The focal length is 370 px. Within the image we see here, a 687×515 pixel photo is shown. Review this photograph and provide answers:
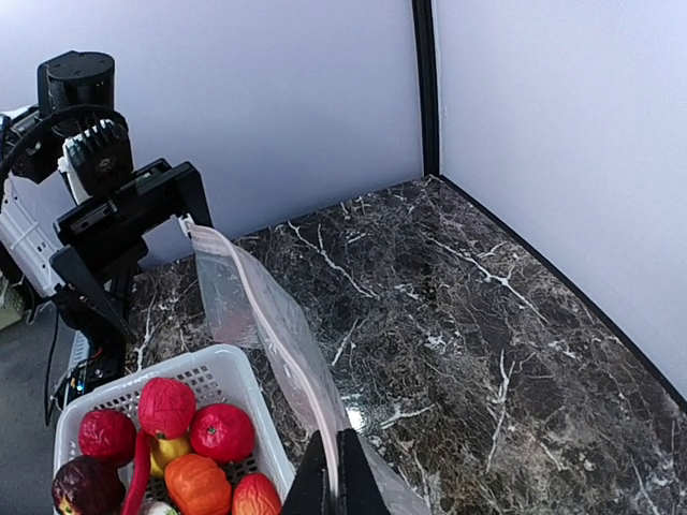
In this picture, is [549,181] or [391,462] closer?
[391,462]

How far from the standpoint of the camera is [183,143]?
641 mm

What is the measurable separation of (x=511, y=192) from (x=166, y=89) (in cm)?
65.8

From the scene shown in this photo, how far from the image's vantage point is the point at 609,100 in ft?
1.144

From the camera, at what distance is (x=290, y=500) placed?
0.061m

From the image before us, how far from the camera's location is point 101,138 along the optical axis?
16.1 cm

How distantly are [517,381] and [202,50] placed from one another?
71.8cm

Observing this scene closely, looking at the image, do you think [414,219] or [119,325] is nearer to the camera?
[119,325]

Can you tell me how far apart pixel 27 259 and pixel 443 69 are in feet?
2.699

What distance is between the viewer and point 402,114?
2.495 feet

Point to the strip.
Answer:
(273, 333)

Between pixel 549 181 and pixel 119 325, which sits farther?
pixel 549 181

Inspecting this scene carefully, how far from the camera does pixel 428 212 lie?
27.65 inches

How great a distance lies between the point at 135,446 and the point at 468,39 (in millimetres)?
794

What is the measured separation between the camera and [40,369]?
525mm

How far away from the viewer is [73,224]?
215mm

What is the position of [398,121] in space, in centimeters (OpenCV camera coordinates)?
(14.5, -30.3, 76.9)

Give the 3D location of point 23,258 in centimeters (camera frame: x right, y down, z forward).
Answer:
(-45.5, 0.0, 40.6)
